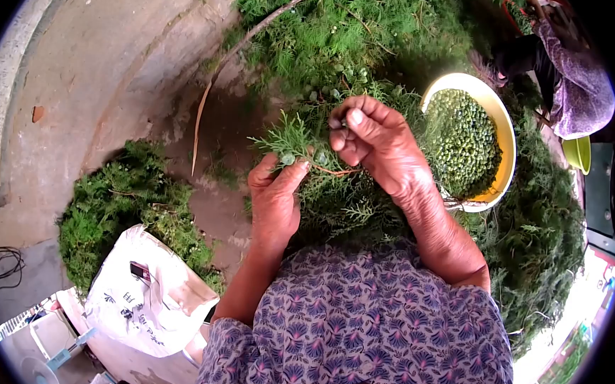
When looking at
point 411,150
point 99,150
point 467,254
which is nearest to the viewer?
point 411,150

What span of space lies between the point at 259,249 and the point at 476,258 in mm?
292

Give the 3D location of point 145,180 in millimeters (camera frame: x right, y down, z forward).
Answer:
(-663, -49, 713)

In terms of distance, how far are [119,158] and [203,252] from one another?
1.825 ft

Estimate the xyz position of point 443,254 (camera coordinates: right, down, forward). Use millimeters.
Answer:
(177, 80, 233)

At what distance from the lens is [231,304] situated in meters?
0.273

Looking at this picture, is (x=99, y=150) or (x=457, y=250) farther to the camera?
(x=99, y=150)

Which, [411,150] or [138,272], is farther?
[138,272]

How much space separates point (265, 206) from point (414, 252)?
23.4 cm

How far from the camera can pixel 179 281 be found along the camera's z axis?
70.9 cm

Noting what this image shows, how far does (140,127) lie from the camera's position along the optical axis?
73.6 cm

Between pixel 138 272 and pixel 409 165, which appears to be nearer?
pixel 409 165

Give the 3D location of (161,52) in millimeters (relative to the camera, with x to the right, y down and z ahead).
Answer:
(-522, -510, 532)

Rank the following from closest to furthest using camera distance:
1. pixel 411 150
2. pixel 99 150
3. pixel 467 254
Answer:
1. pixel 411 150
2. pixel 467 254
3. pixel 99 150

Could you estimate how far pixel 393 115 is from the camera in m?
0.209

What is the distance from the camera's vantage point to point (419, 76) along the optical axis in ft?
2.213

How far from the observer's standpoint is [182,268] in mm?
739

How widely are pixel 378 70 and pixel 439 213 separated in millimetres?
657

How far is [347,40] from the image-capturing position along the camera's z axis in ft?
2.003

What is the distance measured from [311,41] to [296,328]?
80.2 centimetres

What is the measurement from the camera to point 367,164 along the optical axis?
243 mm

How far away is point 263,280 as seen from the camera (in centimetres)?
26.9

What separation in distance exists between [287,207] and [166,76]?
0.874m
